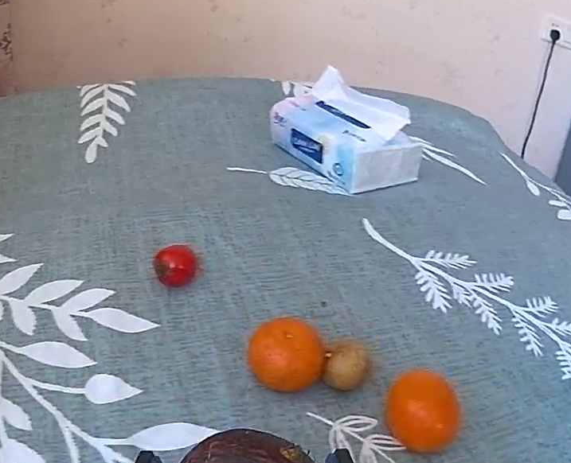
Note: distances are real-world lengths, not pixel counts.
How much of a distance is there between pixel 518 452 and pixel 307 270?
0.18m

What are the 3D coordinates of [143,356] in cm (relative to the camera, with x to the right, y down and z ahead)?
(-7.6, 6.6, 24.9)

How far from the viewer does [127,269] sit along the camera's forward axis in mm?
309

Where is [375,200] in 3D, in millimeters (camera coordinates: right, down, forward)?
(77, -28, 421)

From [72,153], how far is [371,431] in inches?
14.58

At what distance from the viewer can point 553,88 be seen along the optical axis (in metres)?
1.42

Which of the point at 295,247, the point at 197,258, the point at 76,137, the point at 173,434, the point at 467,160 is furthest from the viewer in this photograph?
the point at 467,160

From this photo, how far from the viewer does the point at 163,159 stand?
0.44 m

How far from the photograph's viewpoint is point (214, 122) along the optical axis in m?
0.51

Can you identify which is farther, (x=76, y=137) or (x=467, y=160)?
(x=467, y=160)

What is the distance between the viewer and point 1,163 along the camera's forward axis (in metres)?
0.41

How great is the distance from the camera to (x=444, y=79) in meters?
1.32

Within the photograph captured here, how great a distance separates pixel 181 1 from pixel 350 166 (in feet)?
2.82

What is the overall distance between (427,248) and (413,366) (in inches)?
4.99

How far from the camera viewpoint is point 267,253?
0.34 metres

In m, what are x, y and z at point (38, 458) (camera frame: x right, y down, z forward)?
(-0.113, 0.100, 0.186)

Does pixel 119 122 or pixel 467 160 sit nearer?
pixel 119 122

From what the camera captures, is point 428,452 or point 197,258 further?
point 197,258

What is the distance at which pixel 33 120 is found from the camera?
0.48 metres

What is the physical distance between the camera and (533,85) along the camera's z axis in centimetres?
139.9

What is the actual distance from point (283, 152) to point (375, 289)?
0.21 meters

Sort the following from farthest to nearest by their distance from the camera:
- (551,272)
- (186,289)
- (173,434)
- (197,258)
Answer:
(551,272) > (197,258) > (186,289) > (173,434)

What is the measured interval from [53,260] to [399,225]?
0.27 m
